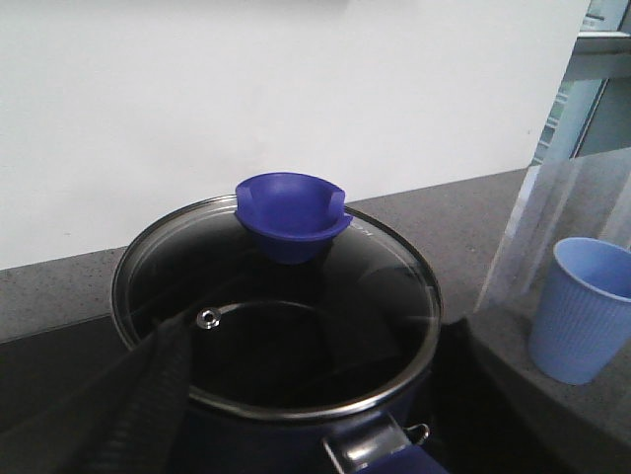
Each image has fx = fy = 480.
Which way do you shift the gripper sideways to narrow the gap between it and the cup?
Right
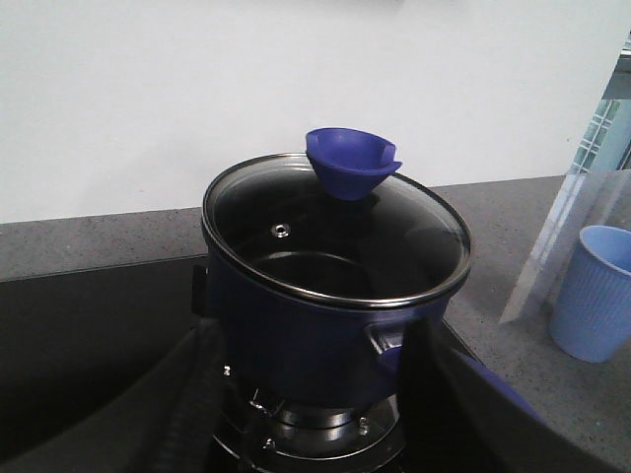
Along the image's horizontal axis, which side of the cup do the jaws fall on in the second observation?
Left
